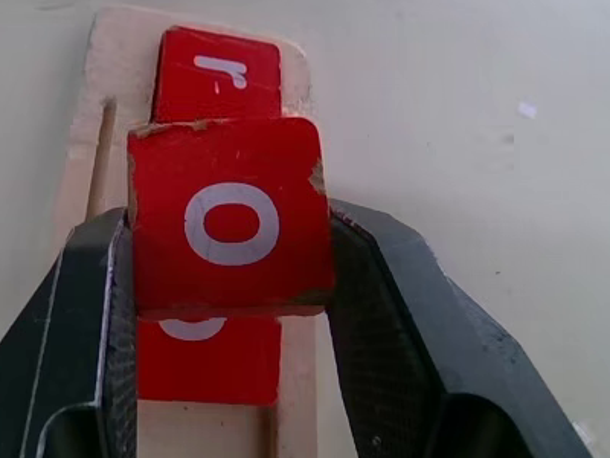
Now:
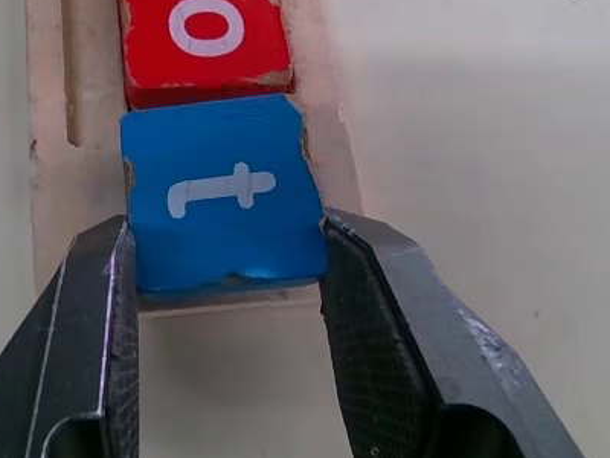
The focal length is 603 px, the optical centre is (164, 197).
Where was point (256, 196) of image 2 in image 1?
moved
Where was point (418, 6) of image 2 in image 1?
hidden
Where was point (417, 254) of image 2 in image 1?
on the gripper
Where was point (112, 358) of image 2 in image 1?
on the gripper
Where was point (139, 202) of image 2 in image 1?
moved
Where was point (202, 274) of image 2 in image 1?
moved
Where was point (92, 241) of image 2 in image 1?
on the gripper
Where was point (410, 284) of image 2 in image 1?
on the gripper
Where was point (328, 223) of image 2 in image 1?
on the gripper
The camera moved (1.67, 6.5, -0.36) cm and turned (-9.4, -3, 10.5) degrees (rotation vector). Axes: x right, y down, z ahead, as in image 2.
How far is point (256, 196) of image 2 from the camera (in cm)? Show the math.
Same point in image 1: it moved, so can't triangulate
Estimated depth ~ 9.5 cm
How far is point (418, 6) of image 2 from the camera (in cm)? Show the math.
Same point in image 1: hidden, so can't triangulate
Estimated depth ~ 13.7 cm
